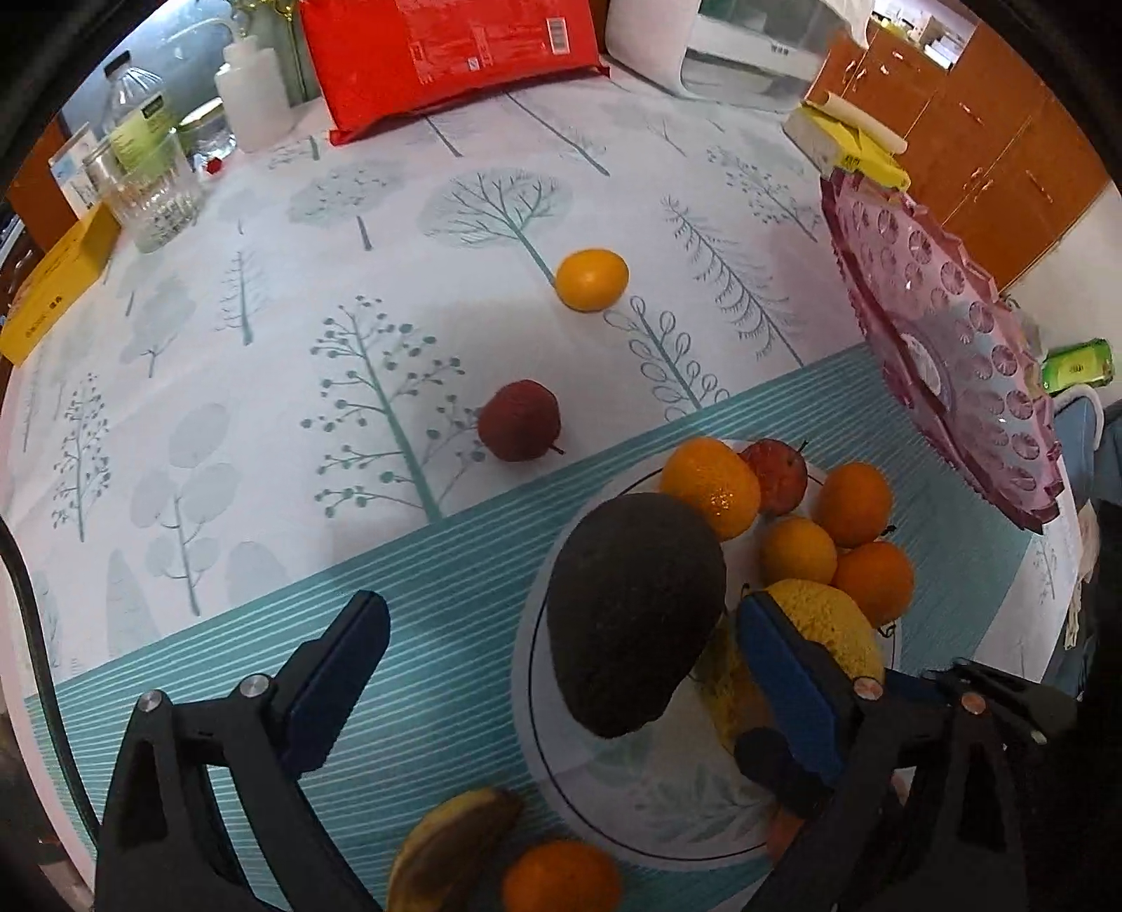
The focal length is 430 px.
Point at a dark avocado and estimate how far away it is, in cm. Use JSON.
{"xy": [637, 584], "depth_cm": 11.6}
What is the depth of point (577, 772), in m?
0.139
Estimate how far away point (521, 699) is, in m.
0.147
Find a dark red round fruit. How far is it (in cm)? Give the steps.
Location: (519, 422)
Edges: (492, 453), (551, 393)
Size in the image = √((551 - 492)² + (453 - 393)²) = 84 px
True size ≈ 3.1 cm
Depth = focal length · true size / size in the image = 430 · 3.1 / 84 = 15.9 cm
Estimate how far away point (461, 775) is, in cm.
13.4
